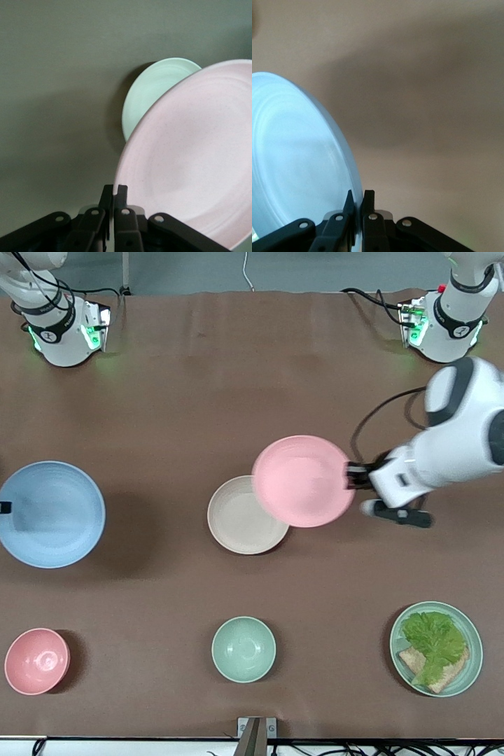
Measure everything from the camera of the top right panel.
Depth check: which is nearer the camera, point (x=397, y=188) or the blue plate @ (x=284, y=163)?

The blue plate @ (x=284, y=163)

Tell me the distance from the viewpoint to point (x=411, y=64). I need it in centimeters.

35.1cm

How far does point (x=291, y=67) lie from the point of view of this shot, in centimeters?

45.6cm

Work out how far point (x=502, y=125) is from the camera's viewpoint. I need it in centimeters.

34.0cm

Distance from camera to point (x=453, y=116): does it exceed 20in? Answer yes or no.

No

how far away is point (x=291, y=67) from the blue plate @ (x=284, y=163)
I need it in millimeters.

312mm

